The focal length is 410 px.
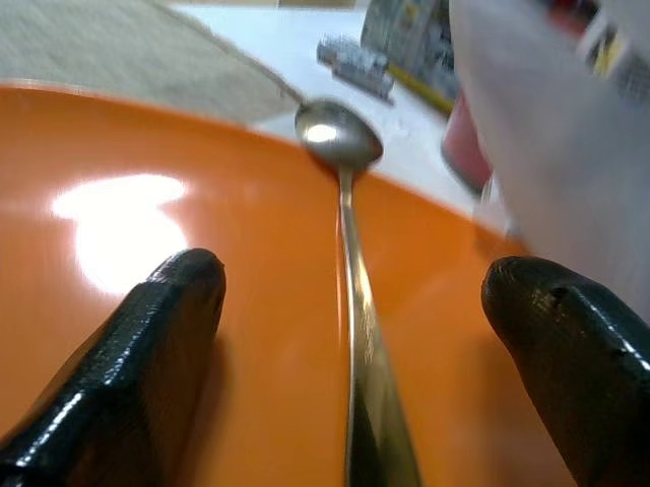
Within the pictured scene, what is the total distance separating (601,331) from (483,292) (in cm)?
3.5

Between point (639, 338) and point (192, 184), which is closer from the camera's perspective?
point (639, 338)

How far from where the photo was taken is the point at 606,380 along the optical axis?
62 mm

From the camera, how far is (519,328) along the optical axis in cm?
8.5

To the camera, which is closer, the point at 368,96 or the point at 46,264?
the point at 46,264

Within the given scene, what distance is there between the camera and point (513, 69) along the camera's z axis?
0.097m

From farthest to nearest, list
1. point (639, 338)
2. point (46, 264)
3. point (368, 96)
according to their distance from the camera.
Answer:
point (368, 96) → point (46, 264) → point (639, 338)

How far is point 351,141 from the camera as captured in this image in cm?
17.8

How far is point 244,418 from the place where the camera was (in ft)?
0.295

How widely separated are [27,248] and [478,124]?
0.124 m

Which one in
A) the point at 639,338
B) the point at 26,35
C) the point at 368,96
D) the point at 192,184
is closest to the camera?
the point at 639,338

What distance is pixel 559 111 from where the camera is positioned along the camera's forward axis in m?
0.095

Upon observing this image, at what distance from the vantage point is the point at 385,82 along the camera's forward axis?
29.0cm

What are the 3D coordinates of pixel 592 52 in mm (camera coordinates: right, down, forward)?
(58, -41, 88)

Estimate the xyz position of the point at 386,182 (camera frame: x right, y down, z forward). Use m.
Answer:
(0.026, -0.024, 0.170)

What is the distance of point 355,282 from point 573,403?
0.067 meters

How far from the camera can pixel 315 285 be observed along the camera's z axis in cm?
12.2

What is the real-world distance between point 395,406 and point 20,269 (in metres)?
0.099

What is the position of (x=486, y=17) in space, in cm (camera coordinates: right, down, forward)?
(3.9, -5.3, 9.7)

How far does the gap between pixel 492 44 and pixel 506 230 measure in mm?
77

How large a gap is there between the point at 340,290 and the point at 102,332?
0.072 m

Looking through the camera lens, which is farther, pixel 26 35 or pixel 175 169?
pixel 26 35

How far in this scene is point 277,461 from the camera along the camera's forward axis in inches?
3.32
